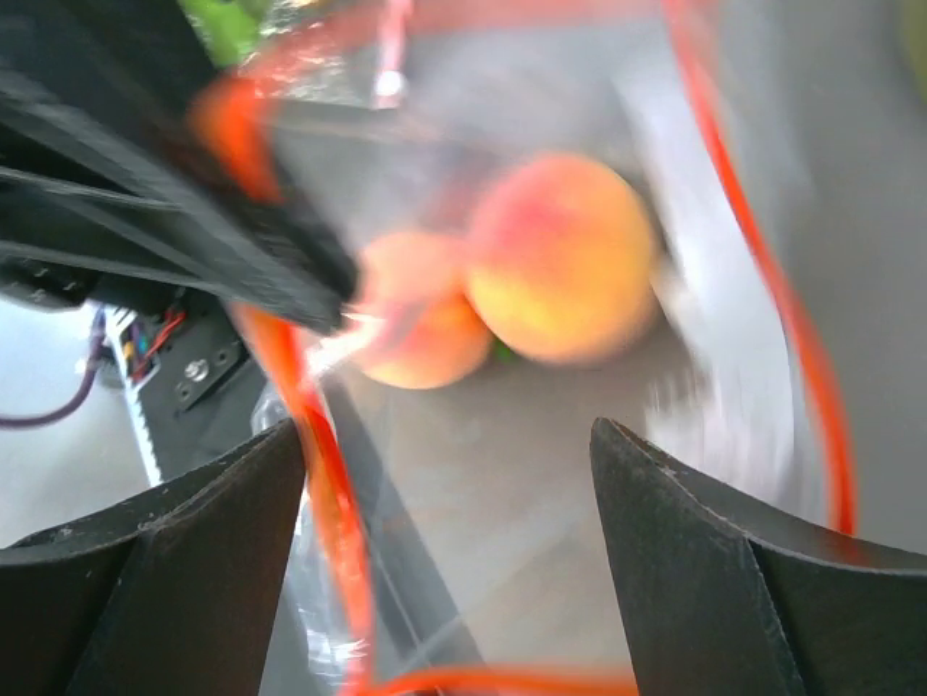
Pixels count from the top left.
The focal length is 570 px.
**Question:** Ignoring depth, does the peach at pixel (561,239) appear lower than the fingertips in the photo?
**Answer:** no

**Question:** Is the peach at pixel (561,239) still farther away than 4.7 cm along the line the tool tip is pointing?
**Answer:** yes

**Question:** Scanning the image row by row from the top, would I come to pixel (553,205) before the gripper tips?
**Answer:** yes

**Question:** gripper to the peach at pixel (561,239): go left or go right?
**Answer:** right

